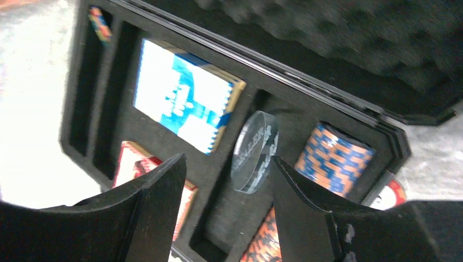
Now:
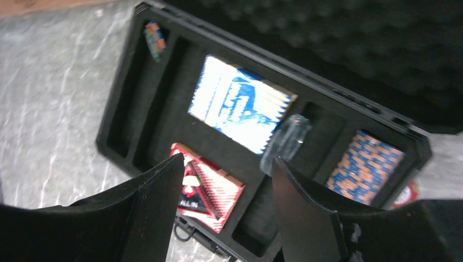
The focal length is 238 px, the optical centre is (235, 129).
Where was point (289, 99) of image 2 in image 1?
[232, 87]
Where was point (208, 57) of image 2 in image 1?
[145, 42]
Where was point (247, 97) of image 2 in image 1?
[187, 87]
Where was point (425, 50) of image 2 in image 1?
[386, 11]
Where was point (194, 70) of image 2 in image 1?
hidden
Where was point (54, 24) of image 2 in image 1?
[25, 19]
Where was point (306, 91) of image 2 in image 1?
[255, 76]
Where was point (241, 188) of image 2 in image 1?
[192, 192]
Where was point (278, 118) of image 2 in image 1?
[223, 111]
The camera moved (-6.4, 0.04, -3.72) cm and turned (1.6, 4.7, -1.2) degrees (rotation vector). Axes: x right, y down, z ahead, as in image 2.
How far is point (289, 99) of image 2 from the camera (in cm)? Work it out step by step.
Same point in image 1: (232, 87)
Lens distortion: small
Without the rotation = (232, 87) rotated by (-1.6, -4.7, 1.2) degrees = (213, 93)
Parallax in x = 213 - 289 = -76 px
Pixels from centre = 213 - 235 = -22 px
Depth = (focal length * move right - pixels from centre * move ahead) / parallax = (238 * (-6.4) - (-22) * (-3.72)) / (-76) = (-1523.2 - 81.84) / (-76) = -1605.04 / (-76) = 21.1 cm
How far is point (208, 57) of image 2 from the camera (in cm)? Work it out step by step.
Same point in image 1: (145, 42)
Lens distortion: small
Without the rotation = (145, 42) rotated by (-1.6, -4.7, 1.2) degrees = (125, 44)
Parallax in x = 125 - 208 = -83 px
Pixels from centre = 125 - 235 = -110 px
Depth = (focal length * move right - pixels from centre * move ahead) / parallax = (238 * (-6.4) - (-110) * (-3.72)) / (-83) = (-1523.2 - 409.2) / (-83) = -1932.4 / (-83) = 23.3 cm
